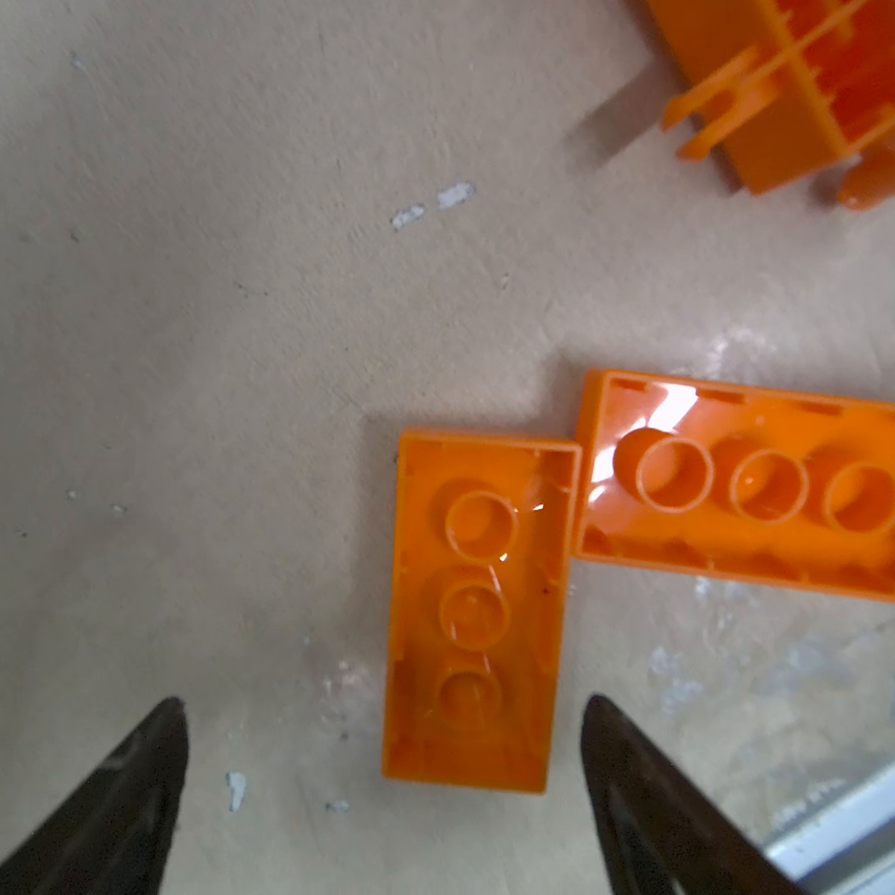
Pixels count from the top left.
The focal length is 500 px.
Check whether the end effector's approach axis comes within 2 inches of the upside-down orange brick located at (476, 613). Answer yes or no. Yes.
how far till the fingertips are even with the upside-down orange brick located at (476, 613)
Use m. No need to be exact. 0.01 metres.
